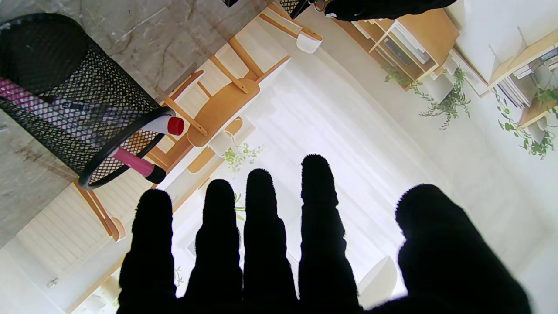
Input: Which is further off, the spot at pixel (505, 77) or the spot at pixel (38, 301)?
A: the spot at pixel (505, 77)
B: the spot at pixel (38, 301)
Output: A
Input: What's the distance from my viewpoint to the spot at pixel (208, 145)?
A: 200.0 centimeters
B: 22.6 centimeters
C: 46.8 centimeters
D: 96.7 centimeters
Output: C
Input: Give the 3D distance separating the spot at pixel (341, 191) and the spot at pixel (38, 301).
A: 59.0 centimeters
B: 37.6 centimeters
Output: A
